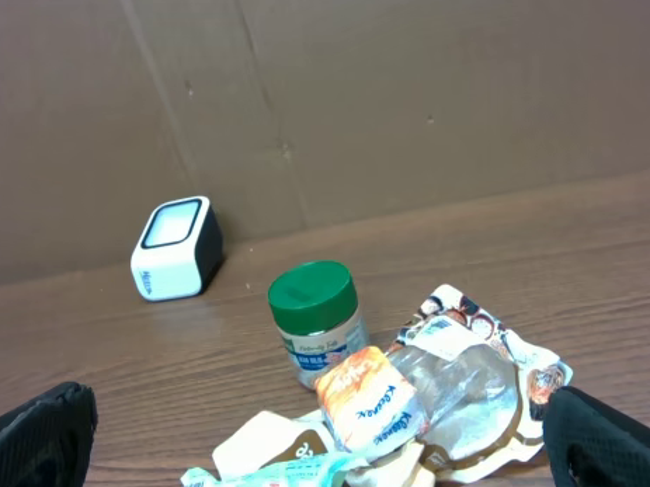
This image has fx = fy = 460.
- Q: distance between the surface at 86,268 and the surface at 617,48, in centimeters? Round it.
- Approximately 81 cm.
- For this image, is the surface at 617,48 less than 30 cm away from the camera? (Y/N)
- N
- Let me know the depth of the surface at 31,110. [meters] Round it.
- That's 0.64 m.
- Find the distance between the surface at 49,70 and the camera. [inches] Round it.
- Approximately 24 in.
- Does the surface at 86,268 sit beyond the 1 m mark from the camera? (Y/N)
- N
